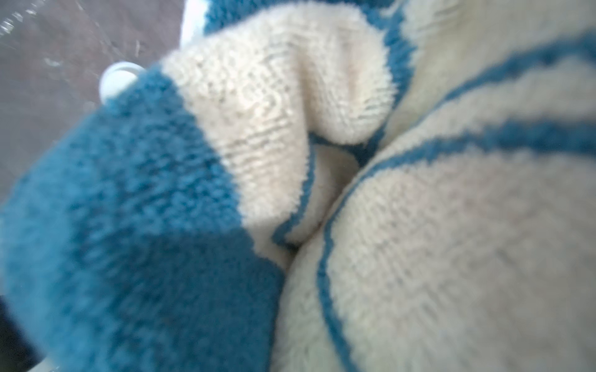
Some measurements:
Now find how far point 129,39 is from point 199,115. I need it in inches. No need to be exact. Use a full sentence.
The actual distance between point 199,115 and point 129,39 is close to 9 in.

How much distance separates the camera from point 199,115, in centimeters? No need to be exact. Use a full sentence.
Measured from the camera, point 199,115 is 5 cm away.

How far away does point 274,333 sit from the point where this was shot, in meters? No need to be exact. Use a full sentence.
The camera sees point 274,333 at a depth of 0.06 m.

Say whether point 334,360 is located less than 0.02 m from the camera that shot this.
No

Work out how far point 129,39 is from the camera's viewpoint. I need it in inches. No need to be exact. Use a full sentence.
The estimated depth of point 129,39 from the camera is 8 in.

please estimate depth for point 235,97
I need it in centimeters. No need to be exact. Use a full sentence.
Point 235,97 appears at a camera distance of 5 cm.

